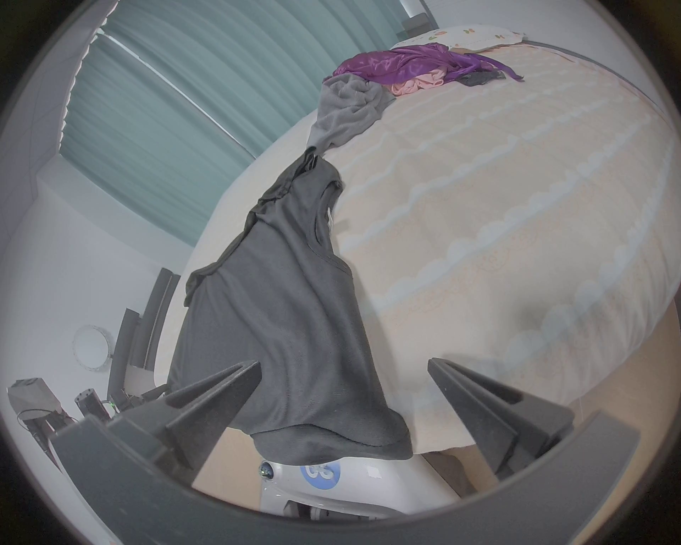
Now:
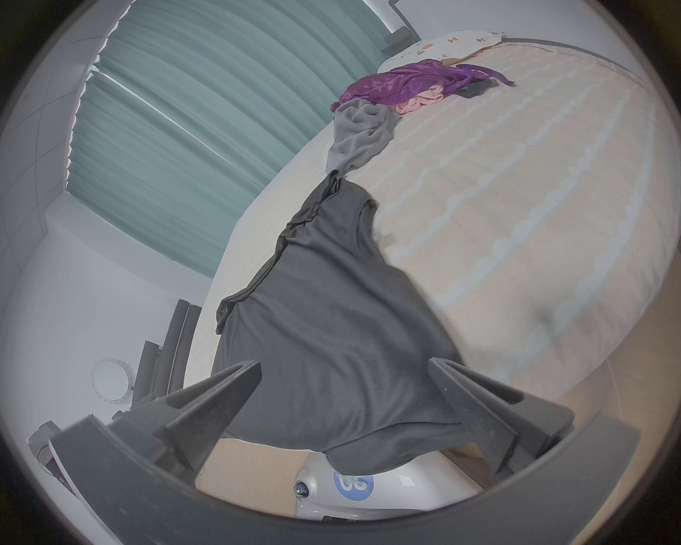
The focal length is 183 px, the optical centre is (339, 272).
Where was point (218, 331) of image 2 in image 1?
[186, 303]
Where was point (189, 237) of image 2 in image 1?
[177, 205]
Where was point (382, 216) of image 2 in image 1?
[344, 200]
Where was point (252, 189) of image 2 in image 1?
[242, 161]
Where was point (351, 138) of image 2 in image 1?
[333, 114]
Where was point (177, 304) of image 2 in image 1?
[159, 273]
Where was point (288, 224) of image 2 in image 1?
[260, 199]
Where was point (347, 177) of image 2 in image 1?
[325, 155]
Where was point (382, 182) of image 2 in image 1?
[354, 163]
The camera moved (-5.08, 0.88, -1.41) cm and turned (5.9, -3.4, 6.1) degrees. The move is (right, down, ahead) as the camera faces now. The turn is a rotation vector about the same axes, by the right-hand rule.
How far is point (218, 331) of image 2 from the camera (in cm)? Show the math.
Same point in image 1: (186, 303)
Lens distortion: too large to triangulate
Depth by eye ≈ 43.7 cm
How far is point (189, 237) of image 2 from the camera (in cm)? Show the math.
Same point in image 1: (177, 205)
Lens distortion: too large to triangulate
Depth by eye ≈ 179.0 cm
